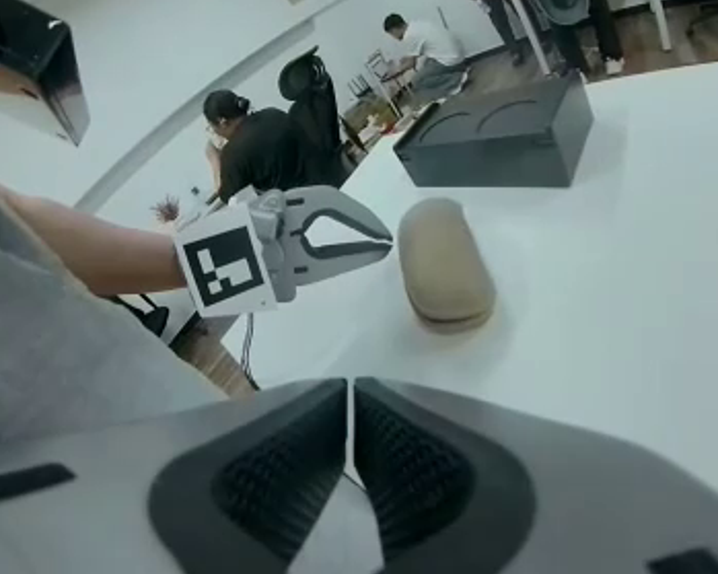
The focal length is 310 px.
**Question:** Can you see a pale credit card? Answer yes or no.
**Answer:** no

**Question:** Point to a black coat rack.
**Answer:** I don't see a black coat rack.

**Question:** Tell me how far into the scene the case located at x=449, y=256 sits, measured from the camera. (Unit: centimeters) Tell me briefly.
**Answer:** Looks like 26 cm.

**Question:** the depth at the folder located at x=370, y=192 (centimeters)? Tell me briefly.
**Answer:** No folder in view, so I can't say.

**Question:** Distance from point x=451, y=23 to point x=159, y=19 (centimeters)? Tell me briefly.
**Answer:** About 266 cm apart.

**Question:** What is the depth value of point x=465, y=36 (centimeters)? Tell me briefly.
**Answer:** Approximately 232 cm.

